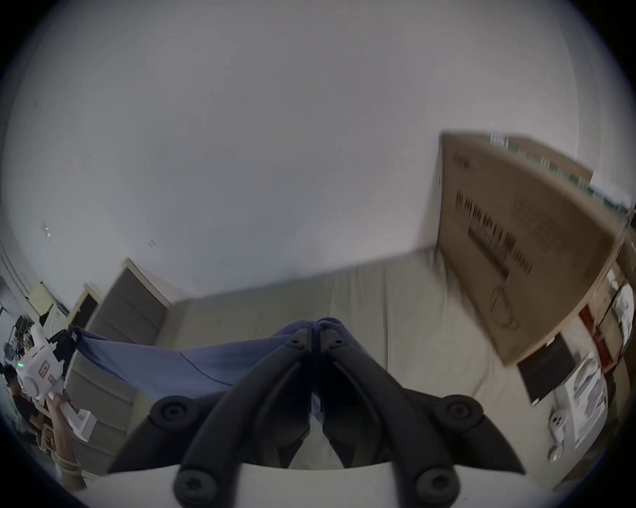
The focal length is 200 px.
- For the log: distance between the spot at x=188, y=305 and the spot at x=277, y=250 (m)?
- ~0.645 m
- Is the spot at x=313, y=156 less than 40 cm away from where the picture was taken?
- no
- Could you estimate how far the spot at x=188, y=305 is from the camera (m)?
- ~0.926 m
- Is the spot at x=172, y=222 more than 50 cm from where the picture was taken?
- yes
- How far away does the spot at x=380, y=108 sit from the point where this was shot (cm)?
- ~47.2 cm
